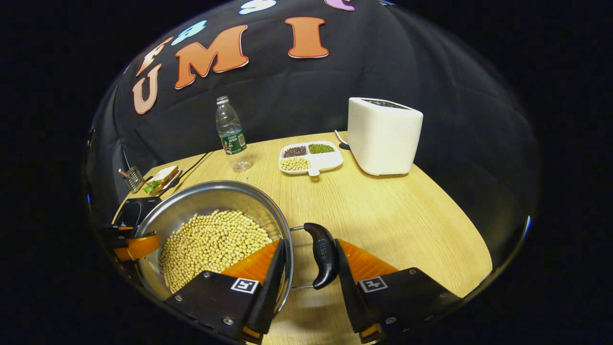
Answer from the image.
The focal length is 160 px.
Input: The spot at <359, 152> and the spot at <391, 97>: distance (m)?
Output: 0.477 metres
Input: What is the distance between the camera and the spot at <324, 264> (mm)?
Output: 100 millimetres
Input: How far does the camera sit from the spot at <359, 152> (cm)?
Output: 30.7 centimetres
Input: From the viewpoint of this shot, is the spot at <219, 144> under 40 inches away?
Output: yes
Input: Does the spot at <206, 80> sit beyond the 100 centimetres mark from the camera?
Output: no
